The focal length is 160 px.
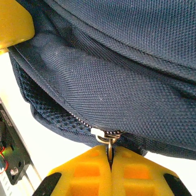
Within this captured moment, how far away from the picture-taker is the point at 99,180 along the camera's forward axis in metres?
0.06

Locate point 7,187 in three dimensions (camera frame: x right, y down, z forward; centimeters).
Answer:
(-17.3, 17.2, 31.8)

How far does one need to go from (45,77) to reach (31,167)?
9.16 inches

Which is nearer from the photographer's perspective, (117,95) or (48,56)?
(117,95)

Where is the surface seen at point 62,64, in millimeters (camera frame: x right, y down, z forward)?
(-17, -17, 81)

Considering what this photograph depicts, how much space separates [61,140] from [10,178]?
0.16 meters

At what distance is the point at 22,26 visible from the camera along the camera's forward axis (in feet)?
0.31

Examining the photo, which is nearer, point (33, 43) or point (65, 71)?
point (65, 71)

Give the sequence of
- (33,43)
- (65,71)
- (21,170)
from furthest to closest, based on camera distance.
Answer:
(21,170), (33,43), (65,71)

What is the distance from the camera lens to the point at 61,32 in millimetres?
98

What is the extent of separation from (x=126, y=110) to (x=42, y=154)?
0.22 meters

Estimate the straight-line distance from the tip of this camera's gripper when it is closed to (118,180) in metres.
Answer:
0.04

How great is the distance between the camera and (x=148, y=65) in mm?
64

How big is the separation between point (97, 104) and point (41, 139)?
202 millimetres

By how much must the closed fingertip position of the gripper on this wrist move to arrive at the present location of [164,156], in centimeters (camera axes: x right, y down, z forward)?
(4.9, 1.7, 4.0)

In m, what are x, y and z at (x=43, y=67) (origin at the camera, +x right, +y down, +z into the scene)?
(-0.030, -0.017, 0.093)

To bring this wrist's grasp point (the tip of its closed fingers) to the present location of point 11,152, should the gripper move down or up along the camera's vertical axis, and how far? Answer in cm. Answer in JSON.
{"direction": "down", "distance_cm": 6.2}

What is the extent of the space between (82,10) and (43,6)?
3.9 cm

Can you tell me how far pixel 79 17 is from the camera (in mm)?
80

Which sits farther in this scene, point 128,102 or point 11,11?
point 11,11

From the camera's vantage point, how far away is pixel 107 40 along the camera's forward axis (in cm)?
7.3

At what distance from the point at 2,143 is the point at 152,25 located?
1.079ft

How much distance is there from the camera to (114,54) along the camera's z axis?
74 millimetres

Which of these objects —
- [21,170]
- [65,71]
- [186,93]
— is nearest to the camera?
[186,93]

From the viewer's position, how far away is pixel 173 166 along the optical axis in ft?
0.42

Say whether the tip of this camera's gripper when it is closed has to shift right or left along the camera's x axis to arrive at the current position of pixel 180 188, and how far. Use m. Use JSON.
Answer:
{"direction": "right", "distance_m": 0.020}

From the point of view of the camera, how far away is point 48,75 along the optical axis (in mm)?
90
